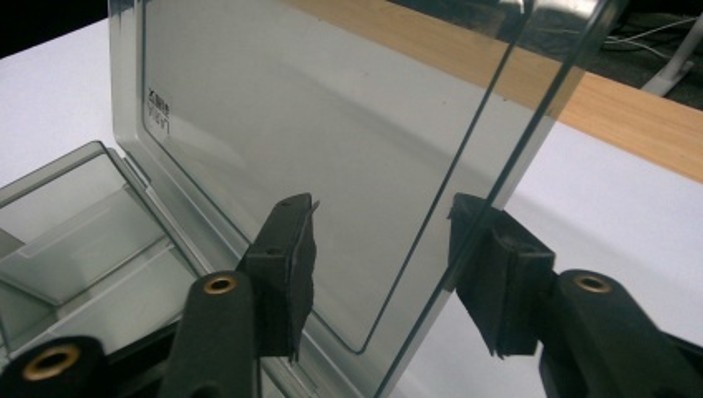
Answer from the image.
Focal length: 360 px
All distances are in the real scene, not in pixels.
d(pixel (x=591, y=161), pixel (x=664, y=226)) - 0.050 metres
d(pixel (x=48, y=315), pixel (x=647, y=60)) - 1.881 metres
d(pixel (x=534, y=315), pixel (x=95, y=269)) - 0.199 metres
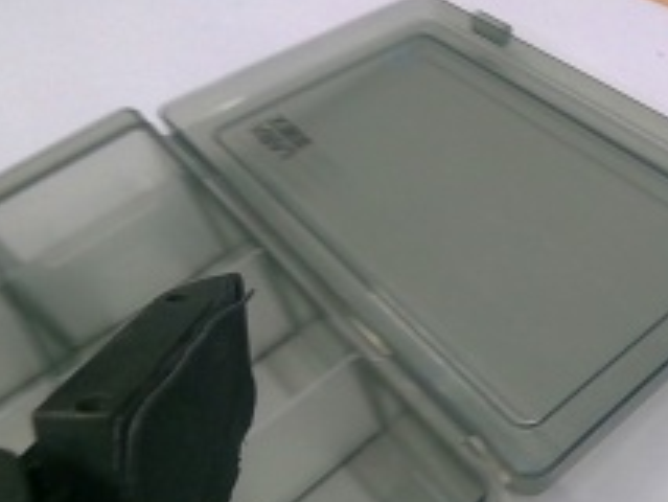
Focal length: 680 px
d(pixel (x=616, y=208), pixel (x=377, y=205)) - 0.088 metres
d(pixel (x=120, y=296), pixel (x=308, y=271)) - 0.063 metres
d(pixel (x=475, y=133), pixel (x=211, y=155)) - 0.112 metres
